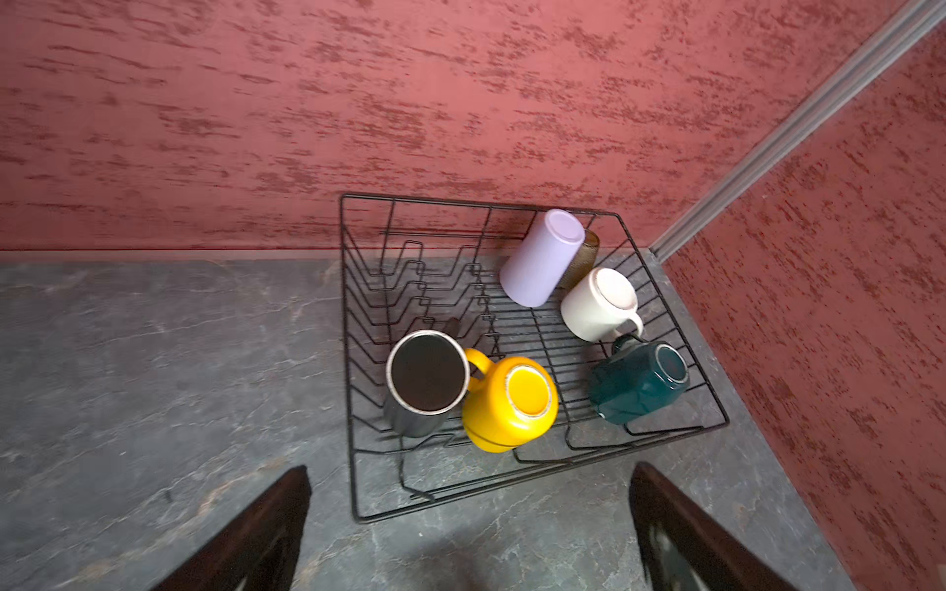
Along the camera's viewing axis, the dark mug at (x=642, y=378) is four hundred two millimetres out.
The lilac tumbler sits four hundred millimetres from the gripper's fingertips.
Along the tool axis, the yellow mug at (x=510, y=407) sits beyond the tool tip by one hundred eighty-one millimetres.
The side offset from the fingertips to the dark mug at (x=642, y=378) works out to two hundred thirteen millimetres right.
